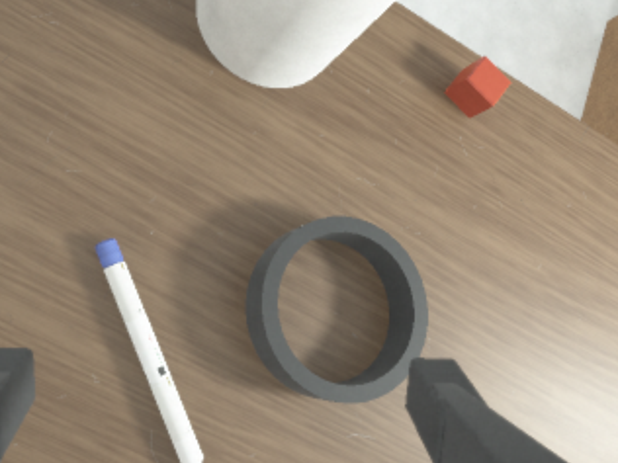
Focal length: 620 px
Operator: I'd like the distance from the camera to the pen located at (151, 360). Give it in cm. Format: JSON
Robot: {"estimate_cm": 28.4}
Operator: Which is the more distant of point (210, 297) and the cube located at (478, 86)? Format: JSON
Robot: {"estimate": "cube located at (478, 86)"}
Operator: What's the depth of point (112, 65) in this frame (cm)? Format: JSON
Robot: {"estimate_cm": 31.1}
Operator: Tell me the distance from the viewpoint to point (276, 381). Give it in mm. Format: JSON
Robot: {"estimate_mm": 319}
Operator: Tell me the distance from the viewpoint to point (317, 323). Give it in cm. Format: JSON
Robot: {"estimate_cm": 33.4}
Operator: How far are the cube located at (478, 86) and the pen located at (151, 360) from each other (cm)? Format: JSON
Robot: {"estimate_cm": 24.6}
